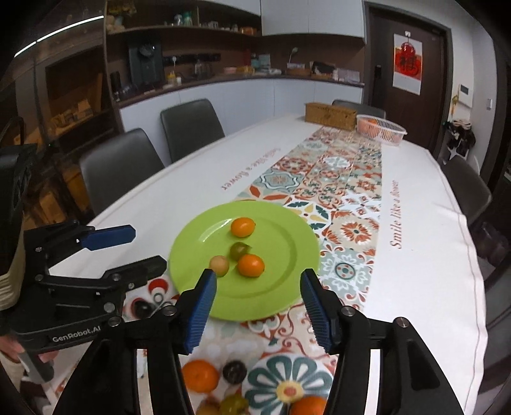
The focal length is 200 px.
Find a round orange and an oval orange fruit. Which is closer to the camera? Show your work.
Round orange: pixel (242, 226), depth ≈ 30.1 cm
Oval orange fruit: pixel (251, 265), depth ≈ 24.5 cm
Compare the depths: 24.5 < 30.1
Closer to the camera: oval orange fruit
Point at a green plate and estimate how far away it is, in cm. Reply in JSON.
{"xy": [283, 239], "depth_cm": 30.6}
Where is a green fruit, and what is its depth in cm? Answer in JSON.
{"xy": [238, 250], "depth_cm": 26.9}
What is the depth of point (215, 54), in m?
1.357
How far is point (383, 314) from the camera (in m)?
0.203
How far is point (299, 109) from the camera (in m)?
1.739
